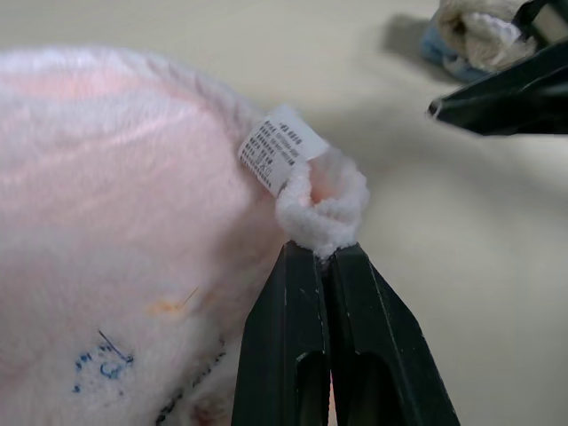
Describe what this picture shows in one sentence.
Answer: A black gripper pinches the edge of a fluffy pale pink cloth with a printed tag, on a light surface, with another dark gripper tip and a small bundle of fabric at the upper right.
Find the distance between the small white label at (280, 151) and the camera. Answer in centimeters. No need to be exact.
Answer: 11
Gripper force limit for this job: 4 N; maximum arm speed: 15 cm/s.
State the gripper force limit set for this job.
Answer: 4 N
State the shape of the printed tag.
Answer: Roughly rectangular
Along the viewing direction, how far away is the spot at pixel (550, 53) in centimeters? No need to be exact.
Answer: 10
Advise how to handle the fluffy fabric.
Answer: Grip the edge firmly and lift gently
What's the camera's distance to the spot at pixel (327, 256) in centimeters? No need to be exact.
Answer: 8
